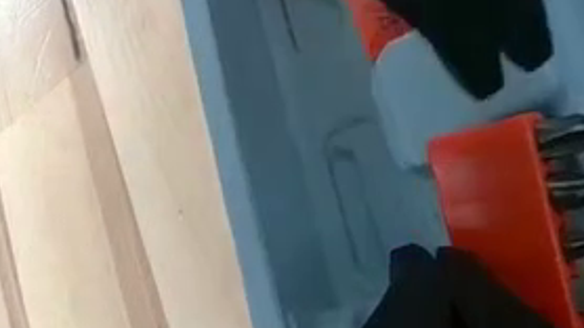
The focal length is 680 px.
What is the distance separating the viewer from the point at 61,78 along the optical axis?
181 mm

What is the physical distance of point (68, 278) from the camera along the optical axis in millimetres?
167

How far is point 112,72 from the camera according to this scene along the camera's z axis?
17.1 centimetres

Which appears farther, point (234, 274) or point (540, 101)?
point (234, 274)

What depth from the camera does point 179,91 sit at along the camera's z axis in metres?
0.158

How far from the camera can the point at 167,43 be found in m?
0.163

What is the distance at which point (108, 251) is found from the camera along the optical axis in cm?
16.1

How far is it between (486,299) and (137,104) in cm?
10.4

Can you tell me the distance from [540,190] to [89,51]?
12.6 cm

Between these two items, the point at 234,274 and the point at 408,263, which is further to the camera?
the point at 234,274

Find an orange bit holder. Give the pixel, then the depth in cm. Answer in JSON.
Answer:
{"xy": [509, 213], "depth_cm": 9.1}

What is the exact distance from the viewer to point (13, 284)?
17.7cm

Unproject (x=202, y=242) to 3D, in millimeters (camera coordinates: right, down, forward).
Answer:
(-18, 16, 146)

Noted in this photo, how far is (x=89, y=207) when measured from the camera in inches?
6.58

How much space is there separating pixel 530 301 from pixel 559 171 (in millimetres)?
19

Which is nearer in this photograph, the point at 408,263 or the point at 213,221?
the point at 408,263

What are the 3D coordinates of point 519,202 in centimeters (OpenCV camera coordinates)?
(3.1, 0.5, 9.0)
